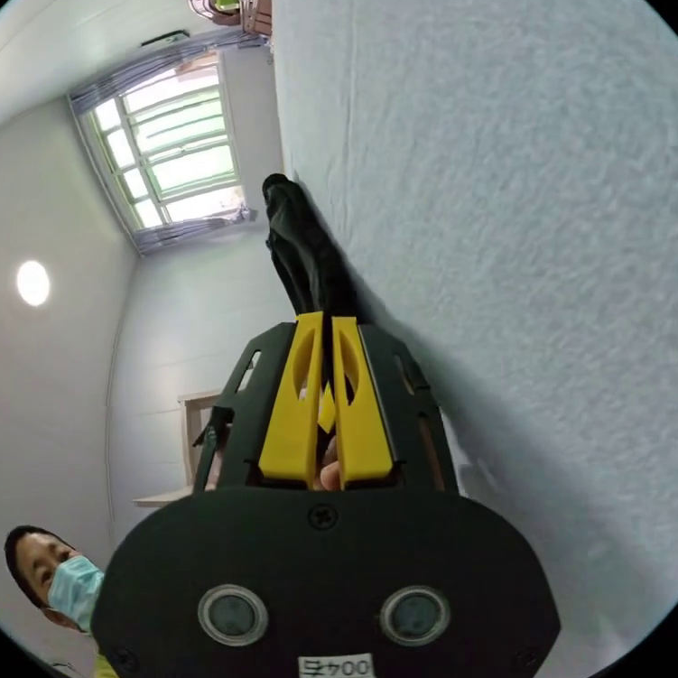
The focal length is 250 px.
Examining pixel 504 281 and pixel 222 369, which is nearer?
pixel 504 281

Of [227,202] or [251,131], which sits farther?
[227,202]

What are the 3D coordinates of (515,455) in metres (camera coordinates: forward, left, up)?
(0.107, -0.093, -0.061)

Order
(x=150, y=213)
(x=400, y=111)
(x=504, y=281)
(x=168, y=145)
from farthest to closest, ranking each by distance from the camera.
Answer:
(x=150, y=213), (x=168, y=145), (x=400, y=111), (x=504, y=281)

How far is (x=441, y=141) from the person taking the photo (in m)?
0.101

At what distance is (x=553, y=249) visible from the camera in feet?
0.226

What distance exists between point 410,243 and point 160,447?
3.798 metres

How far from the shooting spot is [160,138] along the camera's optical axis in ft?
8.686

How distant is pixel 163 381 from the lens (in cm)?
316.1

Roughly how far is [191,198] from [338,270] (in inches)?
202.64

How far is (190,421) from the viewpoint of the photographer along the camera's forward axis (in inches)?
129.08

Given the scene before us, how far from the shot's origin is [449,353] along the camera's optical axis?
6.13 inches

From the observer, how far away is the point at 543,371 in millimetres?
86

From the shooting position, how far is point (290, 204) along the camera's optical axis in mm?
470

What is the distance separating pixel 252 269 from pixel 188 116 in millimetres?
2838

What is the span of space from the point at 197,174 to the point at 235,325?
9.317ft

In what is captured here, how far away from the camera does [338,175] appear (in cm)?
26.6

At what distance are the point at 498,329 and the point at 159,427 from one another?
388.7 cm

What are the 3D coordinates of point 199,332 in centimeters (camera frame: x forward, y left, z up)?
(361.7, 218.0, 9.0)

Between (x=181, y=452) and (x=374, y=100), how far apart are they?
3677 mm

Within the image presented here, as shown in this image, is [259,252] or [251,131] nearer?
[251,131]

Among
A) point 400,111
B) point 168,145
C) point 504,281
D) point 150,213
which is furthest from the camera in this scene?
point 150,213

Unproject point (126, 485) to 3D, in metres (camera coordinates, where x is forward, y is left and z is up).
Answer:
(2.328, 2.799, -1.993)
